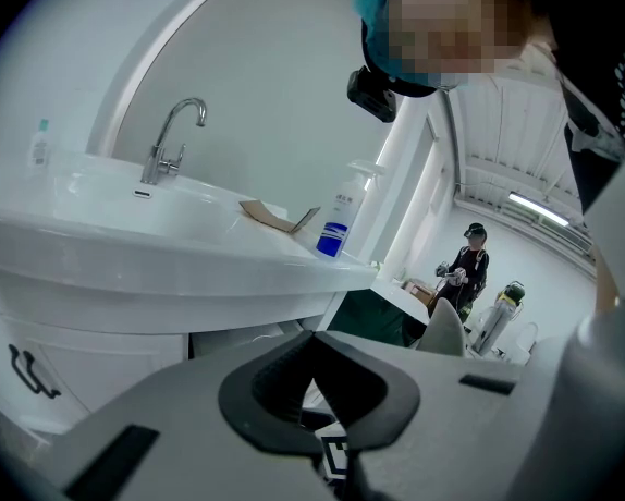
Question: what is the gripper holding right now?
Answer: the gripper isn't holding anything.

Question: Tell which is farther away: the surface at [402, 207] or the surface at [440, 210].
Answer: The surface at [440, 210].

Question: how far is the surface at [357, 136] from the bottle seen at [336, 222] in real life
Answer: 114.1 cm

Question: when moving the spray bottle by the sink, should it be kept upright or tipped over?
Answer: upright

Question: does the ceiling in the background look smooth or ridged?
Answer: ridged

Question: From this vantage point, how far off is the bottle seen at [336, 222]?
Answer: Close to 36.2 cm.

